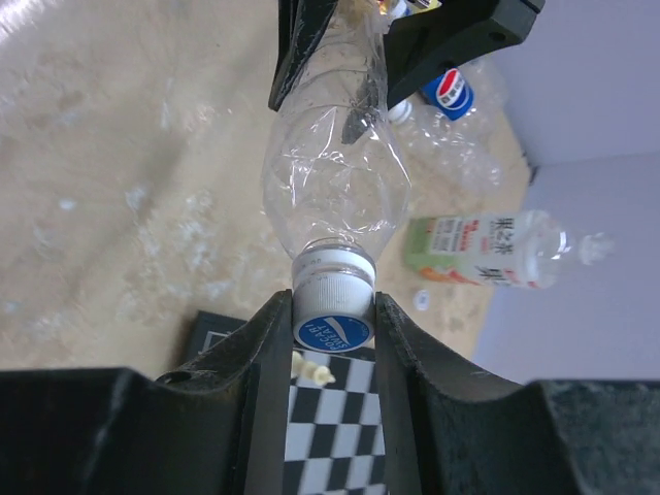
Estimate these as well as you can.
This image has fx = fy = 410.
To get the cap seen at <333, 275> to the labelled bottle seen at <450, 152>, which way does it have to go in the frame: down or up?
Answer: Up.
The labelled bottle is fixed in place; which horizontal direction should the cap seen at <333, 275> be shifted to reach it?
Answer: Right.
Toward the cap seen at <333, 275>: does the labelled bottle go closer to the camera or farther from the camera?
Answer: Closer.
